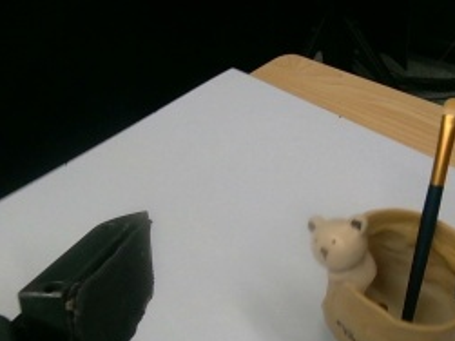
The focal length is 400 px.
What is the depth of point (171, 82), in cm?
104.5
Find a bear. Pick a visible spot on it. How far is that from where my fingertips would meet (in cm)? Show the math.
Where the fingertips would meet: pixel (297, 240), depth ~ 11.2 cm
Bear: pixel (339, 233), depth ~ 18.5 cm
Forward = object depth - fingertip depth = 18.5 - 11.2 = 7.3 cm
Right of the fingertips ~ 2.6 cm
Down from the fingertips ~ 0.1 cm
Straight-line distance = sqrt(forward**2 + right**2 + down**2) = sqrt(7.3**2 + 2.6**2 + 0.1**2) = 7.7 cm
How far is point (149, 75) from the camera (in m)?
0.984
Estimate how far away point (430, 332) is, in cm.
17.4
